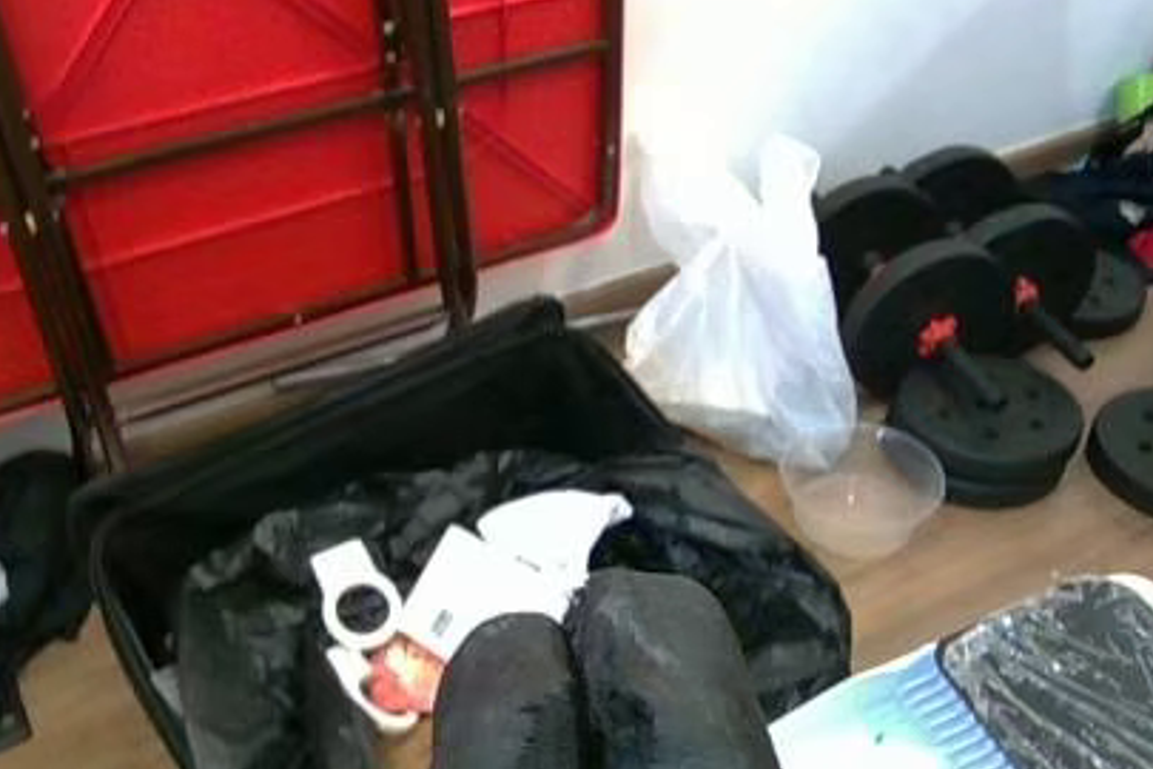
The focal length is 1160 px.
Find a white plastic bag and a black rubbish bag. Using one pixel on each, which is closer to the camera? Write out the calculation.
White plastic bag: at (735, 348), depth ~ 132.2 cm
Black rubbish bag: at (513, 408), depth ~ 108.3 cm
Depths: 108.3 < 132.2
Answer: black rubbish bag
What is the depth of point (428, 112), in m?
1.112
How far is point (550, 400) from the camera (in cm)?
108.9
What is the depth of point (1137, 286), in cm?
153.9
